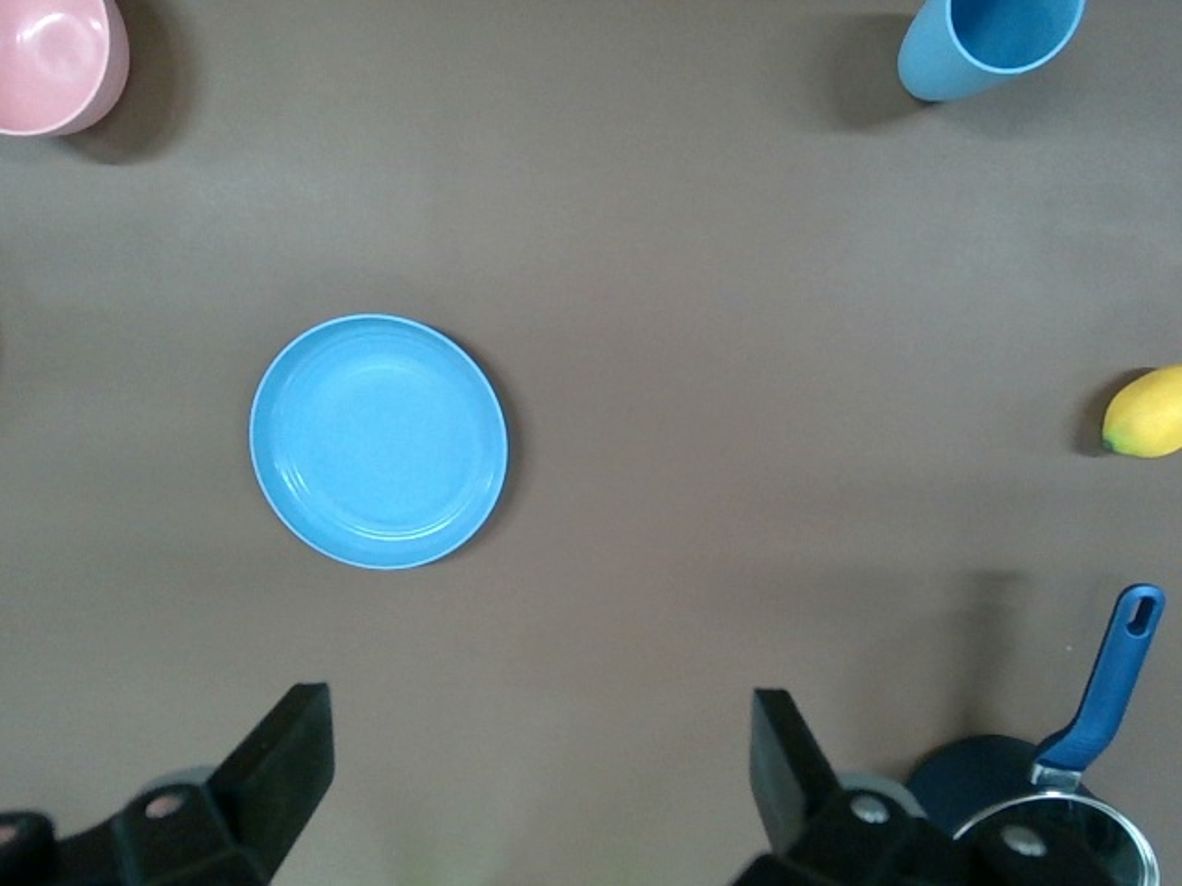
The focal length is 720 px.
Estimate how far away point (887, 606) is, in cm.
58.7
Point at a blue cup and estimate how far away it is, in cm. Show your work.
Position in the image: (990, 47)
Endpoints: (898, 51), (1059, 51)
Apparent span = 1059 - 898 = 161 px
Actual span ≈ 10.0 cm
Depth = focal length × actual span / apparent span = 720 × 10.0 / 161 = 44.7 cm
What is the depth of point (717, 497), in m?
0.571
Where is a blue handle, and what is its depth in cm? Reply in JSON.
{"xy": [1099, 706], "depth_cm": 50.4}
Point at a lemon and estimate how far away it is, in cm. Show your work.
Position in the image: (1145, 407)
Endpoints: (1141, 375), (1141, 456)
Apparent span = 456 - 375 = 81 px
Actual span ≈ 6.0 cm
Depth = focal length × actual span / apparent span = 720 × 6.0 / 81 = 53.3 cm
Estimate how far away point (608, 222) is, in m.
0.531
